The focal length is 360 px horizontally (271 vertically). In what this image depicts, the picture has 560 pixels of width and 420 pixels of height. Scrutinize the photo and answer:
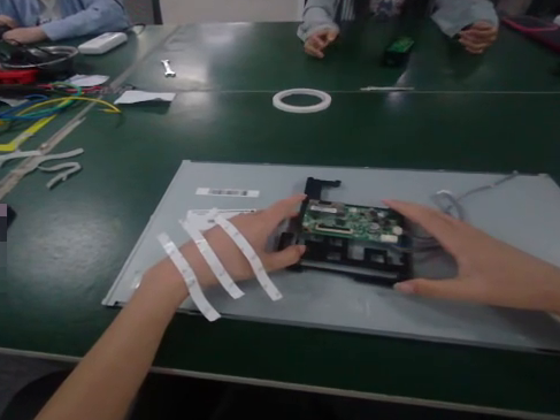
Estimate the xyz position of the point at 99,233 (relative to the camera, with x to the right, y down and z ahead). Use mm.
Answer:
(-477, 82, 908)

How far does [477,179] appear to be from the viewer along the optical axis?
459 millimetres

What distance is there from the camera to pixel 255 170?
464mm

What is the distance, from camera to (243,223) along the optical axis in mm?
322

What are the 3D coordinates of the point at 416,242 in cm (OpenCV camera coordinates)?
(13.3, 4.1, 38.2)

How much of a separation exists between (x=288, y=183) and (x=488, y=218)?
22.0 cm

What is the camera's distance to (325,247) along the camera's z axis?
36.9 cm

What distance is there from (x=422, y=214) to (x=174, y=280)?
0.227 meters

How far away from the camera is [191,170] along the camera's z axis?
46.4cm

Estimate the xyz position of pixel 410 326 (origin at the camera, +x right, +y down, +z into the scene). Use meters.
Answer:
(0.101, 0.121, 0.317)

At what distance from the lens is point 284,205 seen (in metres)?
0.340

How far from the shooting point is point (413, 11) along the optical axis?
1102 millimetres

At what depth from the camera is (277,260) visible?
0.320m

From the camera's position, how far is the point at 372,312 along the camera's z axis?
0.324 m
